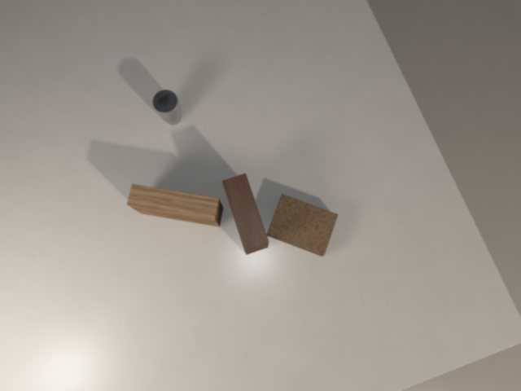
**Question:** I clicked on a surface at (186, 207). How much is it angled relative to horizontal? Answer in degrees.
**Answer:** 0°.

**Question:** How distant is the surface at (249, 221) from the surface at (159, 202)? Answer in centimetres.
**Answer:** 17.6cm.

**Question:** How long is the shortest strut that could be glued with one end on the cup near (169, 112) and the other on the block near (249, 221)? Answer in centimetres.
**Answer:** 18.9cm.

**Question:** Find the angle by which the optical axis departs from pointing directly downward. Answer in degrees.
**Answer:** 13°.

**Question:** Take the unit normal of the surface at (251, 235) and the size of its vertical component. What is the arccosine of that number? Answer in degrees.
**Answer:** 0°.

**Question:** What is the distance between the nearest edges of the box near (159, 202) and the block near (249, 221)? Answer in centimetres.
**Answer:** 1.5cm.

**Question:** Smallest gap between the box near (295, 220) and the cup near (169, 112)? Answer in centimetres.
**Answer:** 27.9cm.

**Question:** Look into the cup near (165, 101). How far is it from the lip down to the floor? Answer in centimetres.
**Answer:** 7.7cm.

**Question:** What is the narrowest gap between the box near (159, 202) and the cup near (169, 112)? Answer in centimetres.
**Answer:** 15.9cm.

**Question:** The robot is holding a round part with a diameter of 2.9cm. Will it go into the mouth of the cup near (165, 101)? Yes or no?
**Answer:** Yes.

